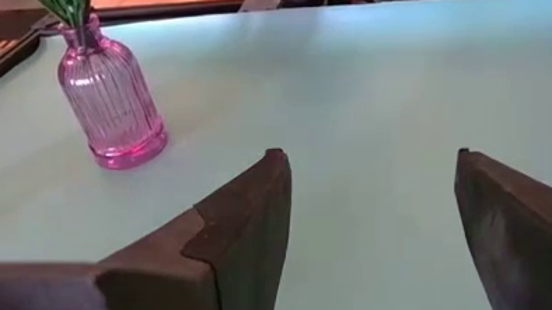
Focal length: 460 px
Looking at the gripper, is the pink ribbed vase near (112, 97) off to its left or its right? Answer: left
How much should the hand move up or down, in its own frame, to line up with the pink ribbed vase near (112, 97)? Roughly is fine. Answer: down by 8 cm
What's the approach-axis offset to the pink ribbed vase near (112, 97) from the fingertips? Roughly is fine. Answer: ~25 cm
